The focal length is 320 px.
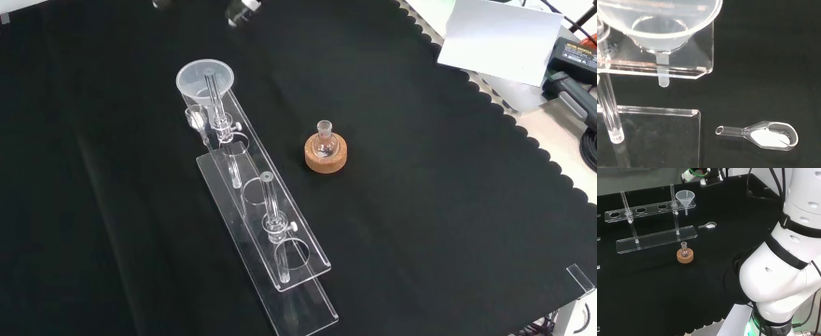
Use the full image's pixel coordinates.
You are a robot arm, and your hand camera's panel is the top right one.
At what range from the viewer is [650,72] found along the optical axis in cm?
24.3

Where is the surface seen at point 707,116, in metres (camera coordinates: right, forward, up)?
(-0.002, 0.429, -0.043)

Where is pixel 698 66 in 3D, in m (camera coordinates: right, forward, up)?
(-0.008, 0.240, 0.013)

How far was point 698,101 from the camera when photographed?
443 millimetres

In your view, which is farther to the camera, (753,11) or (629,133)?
(753,11)

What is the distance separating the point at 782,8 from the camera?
1.937 ft

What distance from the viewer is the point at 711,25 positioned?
263 mm

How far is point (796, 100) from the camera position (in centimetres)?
46.1

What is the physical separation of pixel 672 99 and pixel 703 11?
226 mm

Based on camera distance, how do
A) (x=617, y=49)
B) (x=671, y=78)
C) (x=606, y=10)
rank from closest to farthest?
(x=606, y=10)
(x=617, y=49)
(x=671, y=78)

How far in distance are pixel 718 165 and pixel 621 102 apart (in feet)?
0.506

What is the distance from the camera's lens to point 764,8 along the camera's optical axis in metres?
0.585

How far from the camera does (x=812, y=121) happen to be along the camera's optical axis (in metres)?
0.440

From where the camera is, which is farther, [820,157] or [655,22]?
[820,157]

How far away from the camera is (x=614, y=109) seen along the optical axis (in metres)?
0.341

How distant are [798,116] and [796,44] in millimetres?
146

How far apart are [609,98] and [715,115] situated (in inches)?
6.06

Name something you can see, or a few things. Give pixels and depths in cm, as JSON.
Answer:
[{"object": "funnel", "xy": [655, 4], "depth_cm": 25.7}, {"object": "stand", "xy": [634, 142], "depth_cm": 39.4}]
